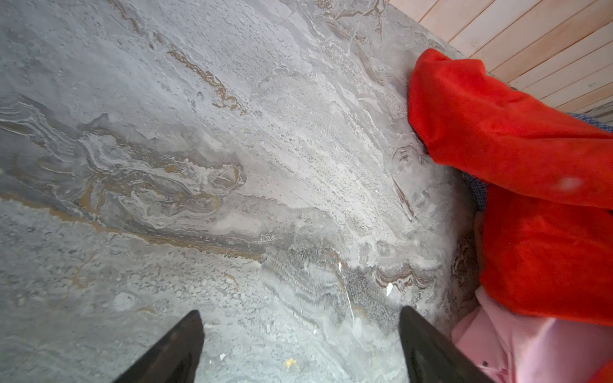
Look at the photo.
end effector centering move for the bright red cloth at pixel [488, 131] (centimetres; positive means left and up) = [-20, +4]
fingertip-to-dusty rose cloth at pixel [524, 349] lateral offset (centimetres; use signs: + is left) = -20
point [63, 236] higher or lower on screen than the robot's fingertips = higher
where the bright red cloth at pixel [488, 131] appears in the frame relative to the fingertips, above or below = above
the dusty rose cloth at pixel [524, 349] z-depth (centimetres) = 19
